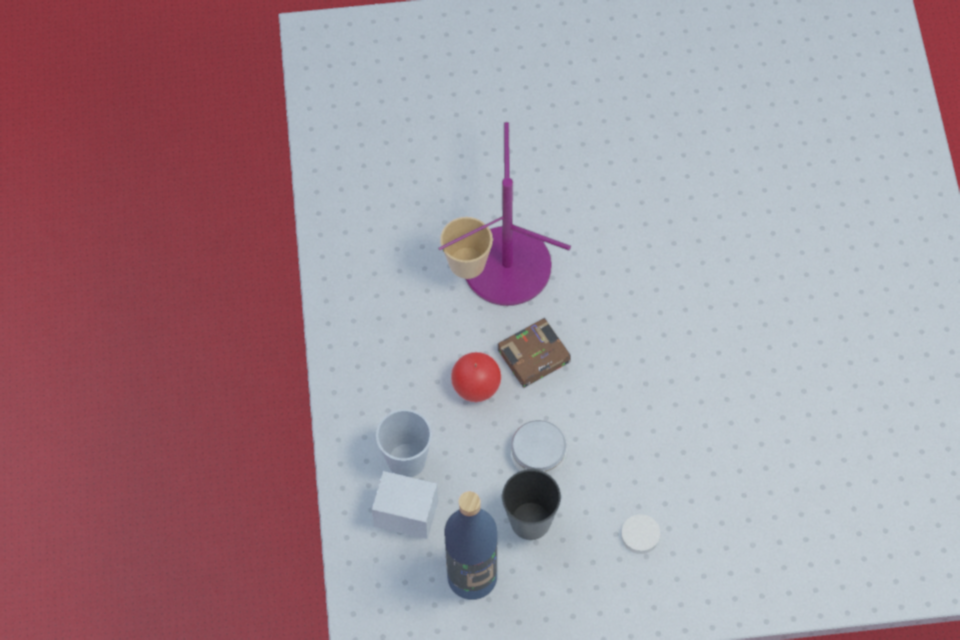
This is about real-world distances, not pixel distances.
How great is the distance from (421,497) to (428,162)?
2.062 ft

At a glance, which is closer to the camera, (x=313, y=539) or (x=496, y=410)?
(x=496, y=410)

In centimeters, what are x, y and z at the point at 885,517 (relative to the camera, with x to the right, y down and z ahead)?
(61.5, 30.0, 324.0)

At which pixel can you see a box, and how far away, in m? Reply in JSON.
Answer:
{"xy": [534, 352], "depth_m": 3.339}

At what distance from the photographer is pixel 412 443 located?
3.294m

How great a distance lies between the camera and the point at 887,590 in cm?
318.8

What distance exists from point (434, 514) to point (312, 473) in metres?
1.085

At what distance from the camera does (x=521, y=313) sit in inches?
133.94

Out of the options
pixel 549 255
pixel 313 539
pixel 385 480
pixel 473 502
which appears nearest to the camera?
pixel 473 502

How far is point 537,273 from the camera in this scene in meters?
3.418

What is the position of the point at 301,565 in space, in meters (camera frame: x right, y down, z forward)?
(-0.352, 0.484, 4.209)

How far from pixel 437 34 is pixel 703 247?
601mm

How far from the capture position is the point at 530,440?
128.54 inches

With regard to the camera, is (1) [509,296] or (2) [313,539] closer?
(1) [509,296]

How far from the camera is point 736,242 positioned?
3.456m

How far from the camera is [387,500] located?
3.183m

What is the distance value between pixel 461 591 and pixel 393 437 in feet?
0.878

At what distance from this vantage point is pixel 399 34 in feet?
11.956
